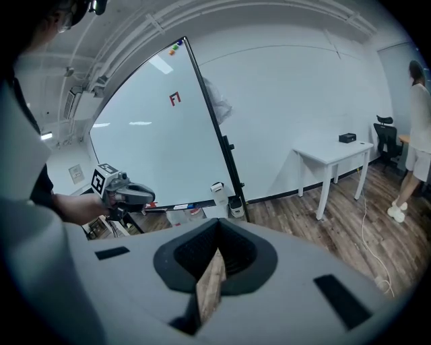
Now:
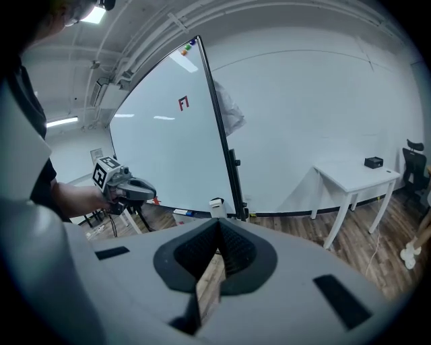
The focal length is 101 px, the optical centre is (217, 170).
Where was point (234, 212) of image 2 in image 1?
[233, 194]
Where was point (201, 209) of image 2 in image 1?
[202, 199]
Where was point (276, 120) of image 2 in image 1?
[254, 112]
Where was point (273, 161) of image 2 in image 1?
[256, 149]
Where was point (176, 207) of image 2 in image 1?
[176, 204]
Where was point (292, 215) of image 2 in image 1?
[281, 196]
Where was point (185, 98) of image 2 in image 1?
[176, 94]
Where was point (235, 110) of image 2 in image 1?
[224, 102]
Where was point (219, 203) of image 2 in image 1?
[220, 187]
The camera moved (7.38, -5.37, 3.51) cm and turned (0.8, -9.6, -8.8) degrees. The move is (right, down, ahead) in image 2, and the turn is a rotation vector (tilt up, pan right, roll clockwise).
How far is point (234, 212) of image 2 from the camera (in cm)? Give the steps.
Match in image 1: (233, 194)
Lens distortion: small
Corrected for the turn = (233, 194) rotated by (-0.8, 9.6, 8.8) degrees = (247, 200)
Shift in x = 247 - 234 = 13 px
Pixels from centre = 247 - 217 = 30 px
Depth = (focal length · move right - pixels from centre · move ahead) / shift = (101 · 7.38 - 30 · 3.51) / 13 = (745.38 - 105.3) / 13 = 640.08 / 13 = 49.2 cm
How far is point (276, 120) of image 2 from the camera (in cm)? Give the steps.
Match in image 1: (254, 112)
Lens distortion: too large to triangulate
Depth by eye ≈ 98.5 cm
